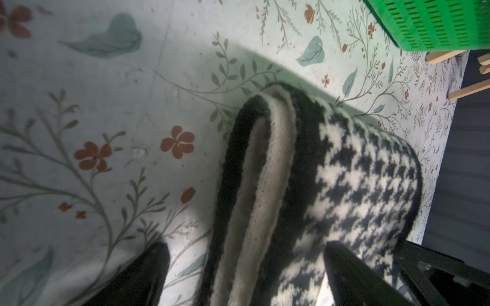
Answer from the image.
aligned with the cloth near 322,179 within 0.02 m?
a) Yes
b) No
b) No
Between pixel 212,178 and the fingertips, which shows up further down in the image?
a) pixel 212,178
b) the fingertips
b) the fingertips
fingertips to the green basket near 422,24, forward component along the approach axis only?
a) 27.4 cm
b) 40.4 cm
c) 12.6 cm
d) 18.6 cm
c) 12.6 cm
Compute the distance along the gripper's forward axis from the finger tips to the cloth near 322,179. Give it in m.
0.007 m
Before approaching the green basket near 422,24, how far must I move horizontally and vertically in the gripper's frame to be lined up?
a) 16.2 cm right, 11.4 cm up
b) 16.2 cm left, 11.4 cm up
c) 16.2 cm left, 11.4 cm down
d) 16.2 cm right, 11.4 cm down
a) 16.2 cm right, 11.4 cm up
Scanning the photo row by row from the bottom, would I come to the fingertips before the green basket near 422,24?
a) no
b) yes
b) yes
